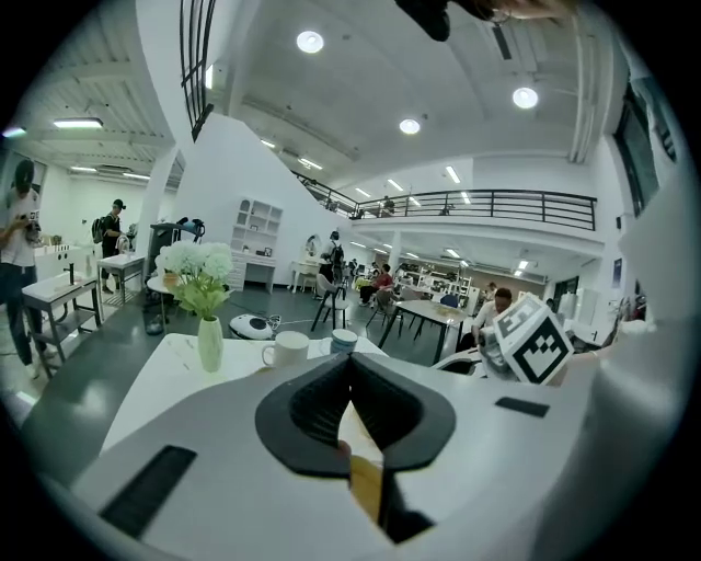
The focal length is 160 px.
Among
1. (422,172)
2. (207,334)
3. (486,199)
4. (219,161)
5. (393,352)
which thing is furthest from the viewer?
(422,172)

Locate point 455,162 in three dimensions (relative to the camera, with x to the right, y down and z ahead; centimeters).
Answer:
(302.1, -317.7, 363.5)

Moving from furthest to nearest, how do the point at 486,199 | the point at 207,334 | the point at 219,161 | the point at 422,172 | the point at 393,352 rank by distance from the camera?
the point at 422,172, the point at 486,199, the point at 219,161, the point at 393,352, the point at 207,334

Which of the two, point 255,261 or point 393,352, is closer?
point 393,352

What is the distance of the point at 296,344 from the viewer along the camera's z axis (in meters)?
0.355

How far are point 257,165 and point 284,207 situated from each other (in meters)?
1.098

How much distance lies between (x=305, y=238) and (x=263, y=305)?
2073mm

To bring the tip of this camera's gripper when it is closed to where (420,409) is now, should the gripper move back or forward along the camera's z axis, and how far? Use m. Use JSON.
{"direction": "back", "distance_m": 0.057}

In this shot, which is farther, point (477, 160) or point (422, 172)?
point (422, 172)

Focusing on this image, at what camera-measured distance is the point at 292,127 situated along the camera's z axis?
13.174ft

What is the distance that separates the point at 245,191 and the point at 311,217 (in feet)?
5.567

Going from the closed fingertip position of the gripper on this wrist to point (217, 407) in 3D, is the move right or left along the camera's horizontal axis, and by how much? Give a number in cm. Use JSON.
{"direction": "left", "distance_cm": 6.0}

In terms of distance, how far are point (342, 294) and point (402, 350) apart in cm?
122.0

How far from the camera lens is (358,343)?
611 millimetres

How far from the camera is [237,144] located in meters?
2.465

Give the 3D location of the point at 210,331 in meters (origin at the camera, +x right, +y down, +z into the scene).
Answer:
(-0.282, 0.116, 0.273)

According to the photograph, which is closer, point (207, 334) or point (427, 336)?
point (207, 334)

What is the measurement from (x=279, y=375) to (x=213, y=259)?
270 millimetres

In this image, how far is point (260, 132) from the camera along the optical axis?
11.999ft

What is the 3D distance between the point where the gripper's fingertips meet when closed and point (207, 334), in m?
0.345

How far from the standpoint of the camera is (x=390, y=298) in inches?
107.99

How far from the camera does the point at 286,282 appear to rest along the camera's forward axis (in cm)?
389.2

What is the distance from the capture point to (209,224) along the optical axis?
2.527m

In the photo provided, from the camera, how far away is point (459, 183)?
12.696 ft

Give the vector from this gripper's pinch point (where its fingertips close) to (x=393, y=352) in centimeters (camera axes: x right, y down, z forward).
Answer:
(62.2, 101.1, 199.6)

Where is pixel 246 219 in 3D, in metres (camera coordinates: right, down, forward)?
(-2.091, -1.151, 3.020)

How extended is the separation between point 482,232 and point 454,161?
2263mm
